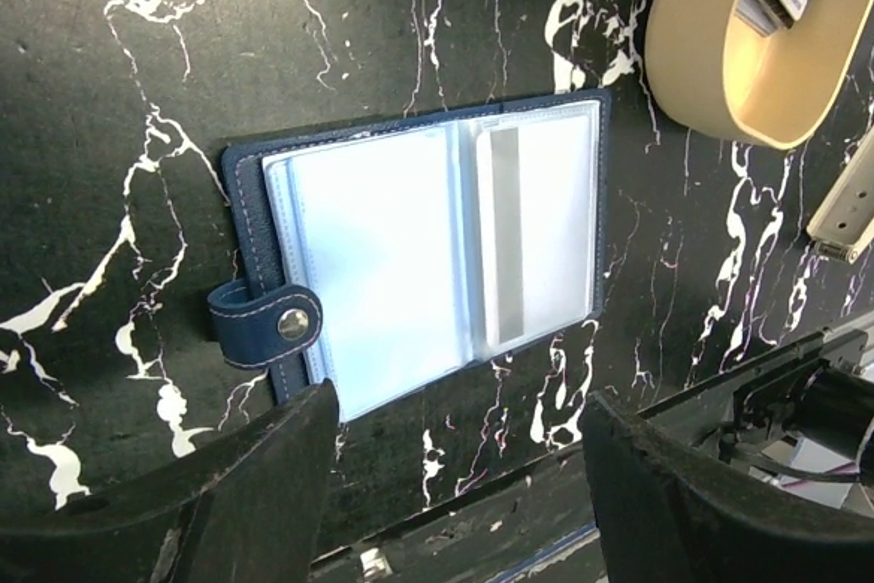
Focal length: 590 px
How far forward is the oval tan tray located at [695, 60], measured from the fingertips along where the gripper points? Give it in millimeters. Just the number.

142

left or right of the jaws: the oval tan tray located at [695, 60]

right

